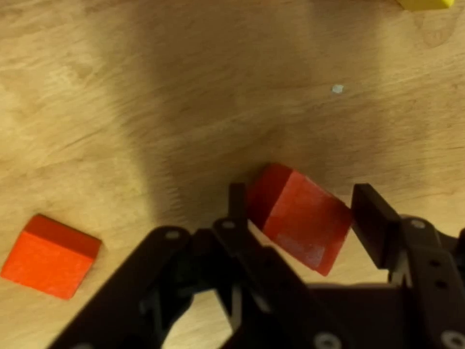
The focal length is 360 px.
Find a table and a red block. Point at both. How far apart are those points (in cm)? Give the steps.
Table: at (27, 121), depth ≈ 15.0 cm
Red block: at (307, 218), depth ≈ 15.2 cm
Offset in the image plane ≈ 12.5 cm
Depth offset = 15.2 − 15.0 = 0.2 cm
Distance = √(offset in the image plane² + depth offset²) = √(12.5² + 0.2²) = 12.5 cm
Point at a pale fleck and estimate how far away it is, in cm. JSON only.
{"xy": [337, 89], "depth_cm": 16.3}
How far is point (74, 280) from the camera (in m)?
0.165
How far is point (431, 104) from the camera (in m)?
0.173
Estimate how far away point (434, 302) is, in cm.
7.9
